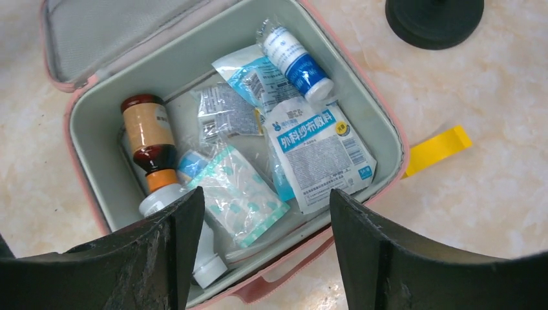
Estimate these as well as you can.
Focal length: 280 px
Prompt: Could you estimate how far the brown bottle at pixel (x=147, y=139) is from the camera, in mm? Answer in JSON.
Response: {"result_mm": 276}

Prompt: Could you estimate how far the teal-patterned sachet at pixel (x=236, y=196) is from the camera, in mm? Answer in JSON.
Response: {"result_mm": 276}

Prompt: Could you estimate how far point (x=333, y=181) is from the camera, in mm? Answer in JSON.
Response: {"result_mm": 262}

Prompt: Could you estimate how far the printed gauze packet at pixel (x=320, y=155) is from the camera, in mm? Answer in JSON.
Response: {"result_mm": 268}

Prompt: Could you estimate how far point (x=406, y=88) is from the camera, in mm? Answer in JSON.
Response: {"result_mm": 323}

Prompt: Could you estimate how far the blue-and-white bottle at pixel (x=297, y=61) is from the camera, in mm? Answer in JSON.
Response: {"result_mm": 269}

